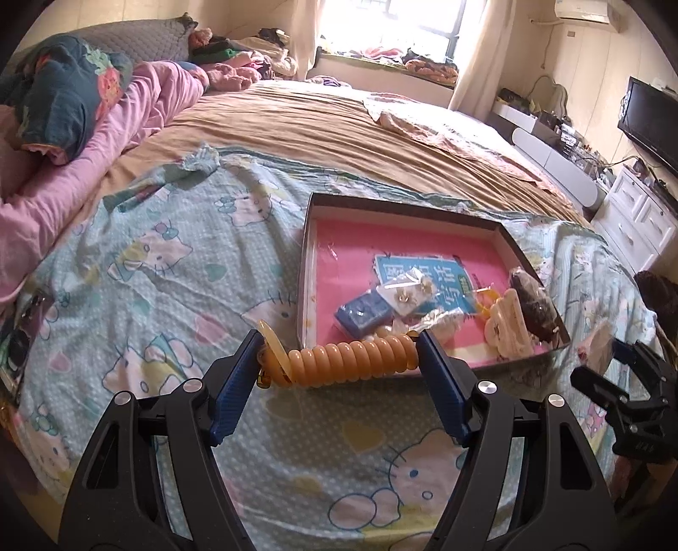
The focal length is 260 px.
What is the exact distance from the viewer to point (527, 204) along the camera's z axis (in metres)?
0.544

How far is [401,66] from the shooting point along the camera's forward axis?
2041mm

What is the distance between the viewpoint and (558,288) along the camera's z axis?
0.314 metres

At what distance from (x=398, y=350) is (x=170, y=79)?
969 millimetres

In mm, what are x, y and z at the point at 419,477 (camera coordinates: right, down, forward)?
(60, 155, 143)

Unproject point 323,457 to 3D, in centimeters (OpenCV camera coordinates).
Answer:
(-1.0, 13.2, 15.0)

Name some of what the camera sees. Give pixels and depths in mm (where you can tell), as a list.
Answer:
- floral blue pillow [63, 101]
- television [648, 118]
- teal card [455, 277]: 298 mm
- shallow dark-rimmed box [406, 237]: 342 mm
- tan sheet [339, 126]: 670 mm
- amber spiral hair tie [351, 360]

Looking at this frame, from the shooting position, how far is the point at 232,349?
0.650 feet

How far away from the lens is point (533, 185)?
0.675 metres

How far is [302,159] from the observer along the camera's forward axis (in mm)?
485

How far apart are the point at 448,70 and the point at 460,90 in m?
0.277

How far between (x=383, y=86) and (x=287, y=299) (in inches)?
109.86

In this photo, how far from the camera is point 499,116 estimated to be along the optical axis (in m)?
1.943

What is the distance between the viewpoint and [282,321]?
0.226 m

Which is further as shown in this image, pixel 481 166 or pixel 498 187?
pixel 481 166

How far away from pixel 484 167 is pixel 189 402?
2.722 ft

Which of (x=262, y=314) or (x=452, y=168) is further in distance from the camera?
(x=452, y=168)

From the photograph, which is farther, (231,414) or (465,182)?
(465,182)
